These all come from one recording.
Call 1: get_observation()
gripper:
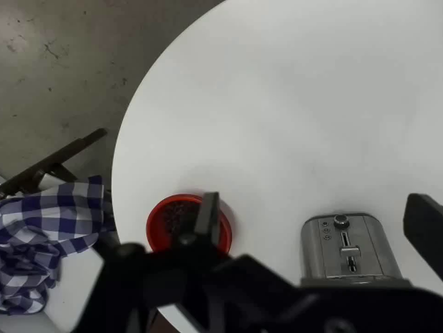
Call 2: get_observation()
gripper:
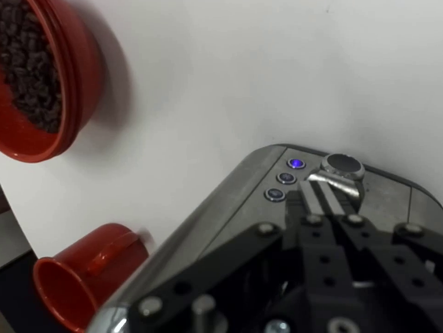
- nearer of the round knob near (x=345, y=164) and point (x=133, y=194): The round knob near (x=345, y=164).
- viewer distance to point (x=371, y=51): 214 mm.
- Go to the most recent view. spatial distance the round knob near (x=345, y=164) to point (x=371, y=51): 79 mm.
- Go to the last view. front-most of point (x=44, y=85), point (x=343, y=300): Point (x=343, y=300).
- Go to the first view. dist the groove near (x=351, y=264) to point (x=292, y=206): 176 mm.
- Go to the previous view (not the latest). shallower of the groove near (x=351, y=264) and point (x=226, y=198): The groove near (x=351, y=264).
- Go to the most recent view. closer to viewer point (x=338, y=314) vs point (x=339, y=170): Point (x=338, y=314).
